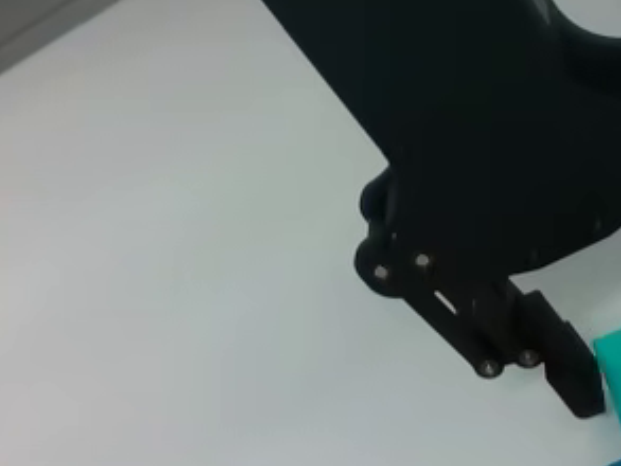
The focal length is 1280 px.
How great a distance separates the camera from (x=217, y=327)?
0.421 m

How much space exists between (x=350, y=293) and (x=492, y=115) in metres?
0.172

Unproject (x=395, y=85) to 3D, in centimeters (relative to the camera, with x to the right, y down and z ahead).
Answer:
(1.5, -2.7, 23.1)

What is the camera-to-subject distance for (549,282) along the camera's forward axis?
366 millimetres

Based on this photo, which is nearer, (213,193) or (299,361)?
(299,361)

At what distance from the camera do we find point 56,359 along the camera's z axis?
0.449 m

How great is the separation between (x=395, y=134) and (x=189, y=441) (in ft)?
0.592

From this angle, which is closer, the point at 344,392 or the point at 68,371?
the point at 344,392

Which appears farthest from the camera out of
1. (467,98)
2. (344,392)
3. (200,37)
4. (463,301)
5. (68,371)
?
(200,37)

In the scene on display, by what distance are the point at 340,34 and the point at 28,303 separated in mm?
283

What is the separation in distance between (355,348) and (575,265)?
71 mm

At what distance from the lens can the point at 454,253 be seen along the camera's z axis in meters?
0.263

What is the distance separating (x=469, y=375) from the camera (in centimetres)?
35.7

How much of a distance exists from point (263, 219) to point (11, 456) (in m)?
0.113

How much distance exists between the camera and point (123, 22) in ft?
1.932

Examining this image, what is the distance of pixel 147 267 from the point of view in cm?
46.0

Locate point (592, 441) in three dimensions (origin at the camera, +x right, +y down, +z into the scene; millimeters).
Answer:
(72, 53, 323)

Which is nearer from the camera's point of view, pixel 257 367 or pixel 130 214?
pixel 257 367

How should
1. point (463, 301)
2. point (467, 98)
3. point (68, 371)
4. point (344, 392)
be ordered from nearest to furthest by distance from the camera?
point (467, 98) → point (463, 301) → point (344, 392) → point (68, 371)

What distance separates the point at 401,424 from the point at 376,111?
0.471 ft

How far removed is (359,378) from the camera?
0.376m

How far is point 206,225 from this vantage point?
0.460 metres

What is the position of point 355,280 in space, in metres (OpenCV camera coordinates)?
(0.014, 0.015, 0.406)
